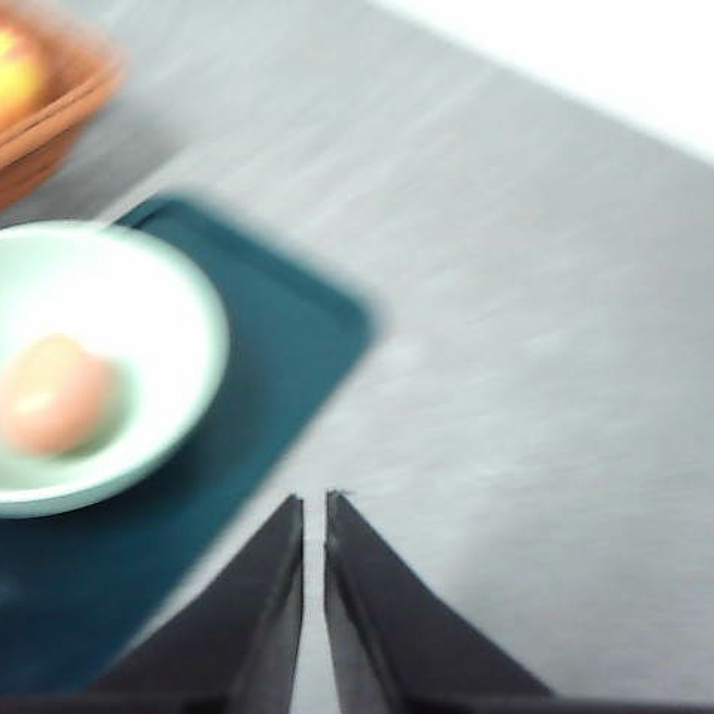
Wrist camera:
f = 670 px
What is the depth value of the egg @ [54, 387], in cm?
27.7
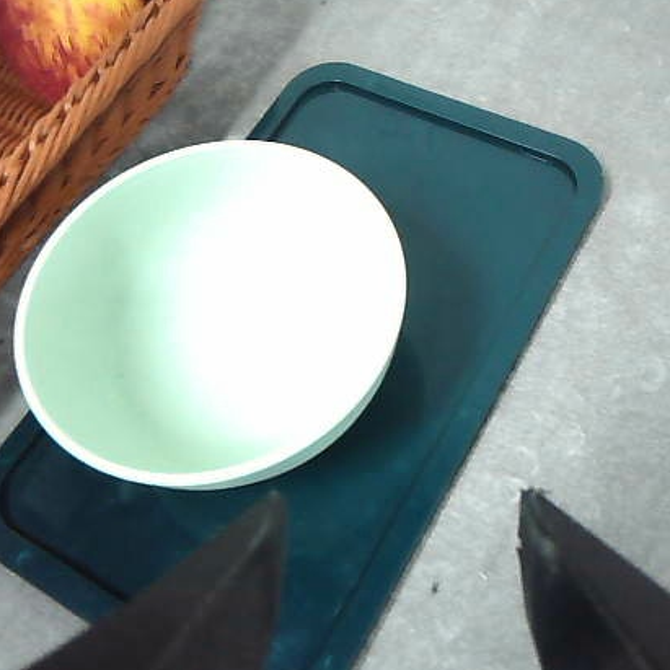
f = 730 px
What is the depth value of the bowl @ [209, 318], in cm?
30.1
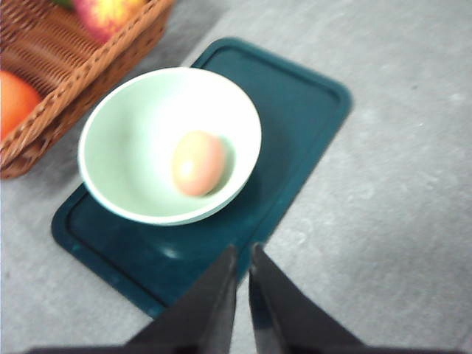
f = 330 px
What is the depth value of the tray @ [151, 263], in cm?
26.5
